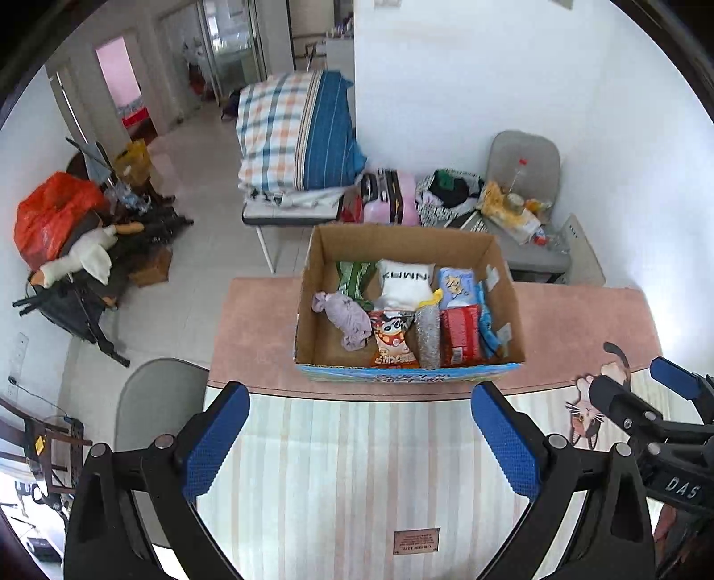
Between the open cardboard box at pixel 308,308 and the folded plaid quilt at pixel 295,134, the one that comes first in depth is the open cardboard box.
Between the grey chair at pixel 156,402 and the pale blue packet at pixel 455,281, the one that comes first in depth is the grey chair.
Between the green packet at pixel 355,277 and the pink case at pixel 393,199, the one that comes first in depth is the green packet.
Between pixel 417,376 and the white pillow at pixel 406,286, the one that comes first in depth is pixel 417,376.
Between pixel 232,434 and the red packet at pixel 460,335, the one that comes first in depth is pixel 232,434.
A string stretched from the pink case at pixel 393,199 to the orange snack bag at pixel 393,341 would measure 28.0in.
